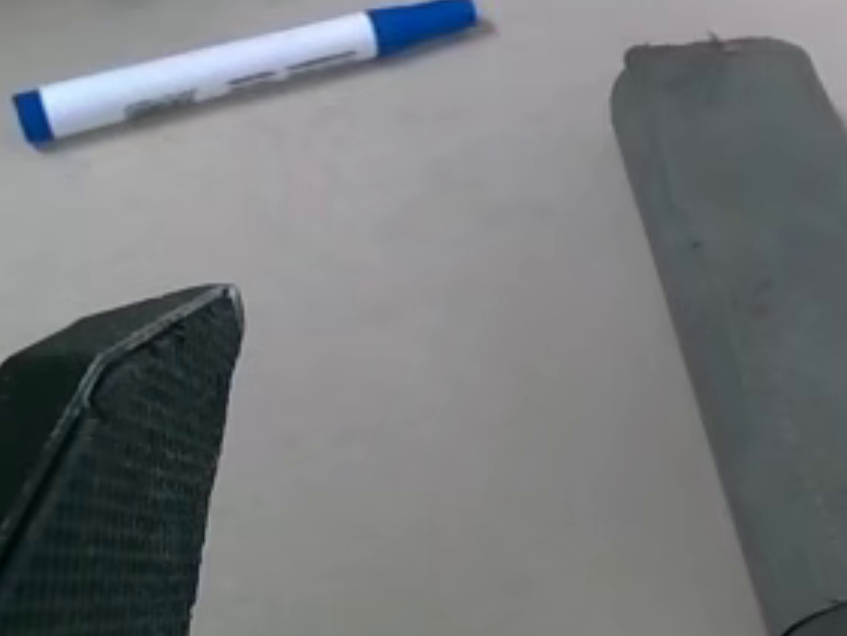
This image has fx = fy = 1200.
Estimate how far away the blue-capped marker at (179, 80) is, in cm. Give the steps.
True size ≈ 12.6 cm
Edge pixels: (20, 120), (474, 7)
Size in the image = √((474 − 20)² + (120 − 7)²) = 468 px
Depth = focal length × true size ÷ size in the image = 1200 × 12.6 ÷ 468 = 32.3 cm
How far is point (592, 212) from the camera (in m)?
0.305
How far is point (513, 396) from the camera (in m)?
0.268
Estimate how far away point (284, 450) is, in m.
0.257
